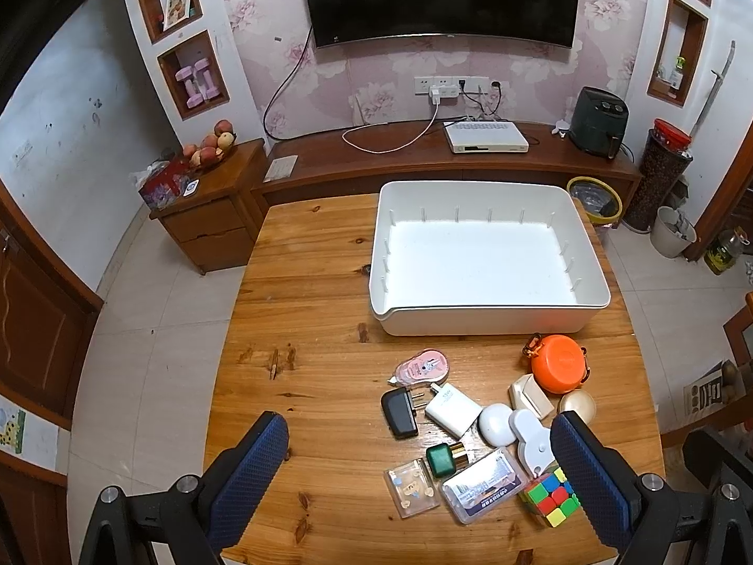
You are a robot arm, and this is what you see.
[request] To make the multicoloured puzzle cube located at column 550, row 496 bump the pink tape dispenser by a sideways shove, should the shove go rightward or leftward, as the camera sees it?
[reply] leftward
[request] Would a line sliding down from the top of the photo reach the multicoloured puzzle cube located at column 550, row 496 before the white charger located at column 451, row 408?
[reply] no
[request] Counting items across the picture from one side, which side, left or right, should you count from for the multicoloured puzzle cube located at column 550, row 496 to be counted before the pink tape dispenser?
[reply] right
